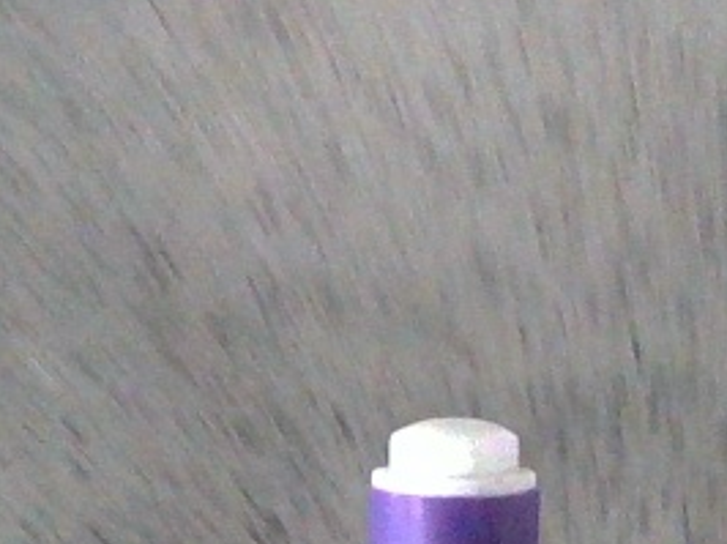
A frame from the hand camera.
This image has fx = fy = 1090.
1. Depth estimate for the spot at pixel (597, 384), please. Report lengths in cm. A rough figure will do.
16 cm
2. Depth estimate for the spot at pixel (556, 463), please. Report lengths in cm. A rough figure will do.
16 cm
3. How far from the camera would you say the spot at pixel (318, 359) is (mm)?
165 mm
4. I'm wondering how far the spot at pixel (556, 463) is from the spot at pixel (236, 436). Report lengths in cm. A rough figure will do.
5 cm
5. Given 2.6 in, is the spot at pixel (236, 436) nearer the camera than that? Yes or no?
no
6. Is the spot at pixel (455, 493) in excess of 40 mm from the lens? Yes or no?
yes
